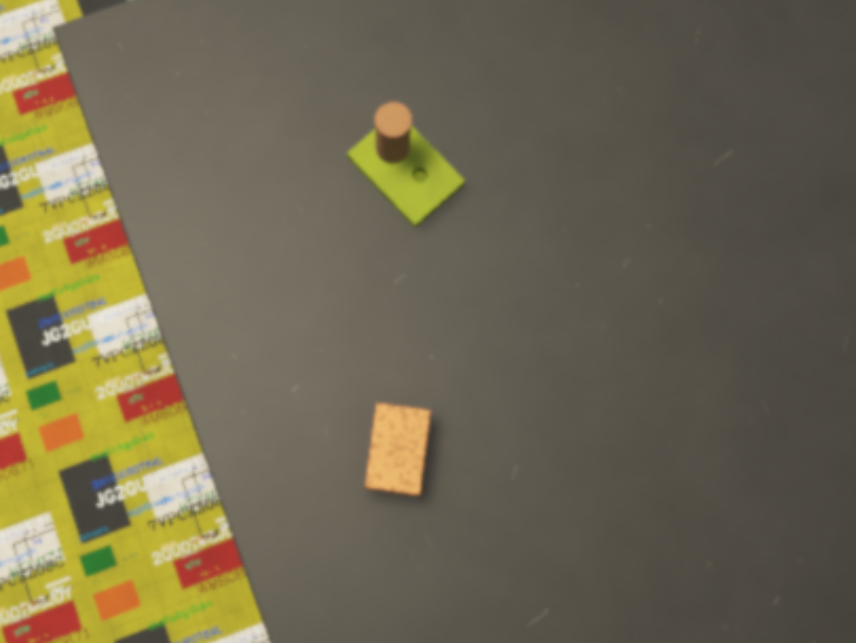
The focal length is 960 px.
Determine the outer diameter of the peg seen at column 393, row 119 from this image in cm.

2.4

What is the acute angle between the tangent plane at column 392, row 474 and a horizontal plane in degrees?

0

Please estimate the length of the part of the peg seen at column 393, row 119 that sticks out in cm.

4.7

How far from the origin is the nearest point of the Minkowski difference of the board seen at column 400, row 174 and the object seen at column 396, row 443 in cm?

13.1

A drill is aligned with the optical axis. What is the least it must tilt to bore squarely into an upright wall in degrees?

77

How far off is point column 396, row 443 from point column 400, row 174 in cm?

19.3

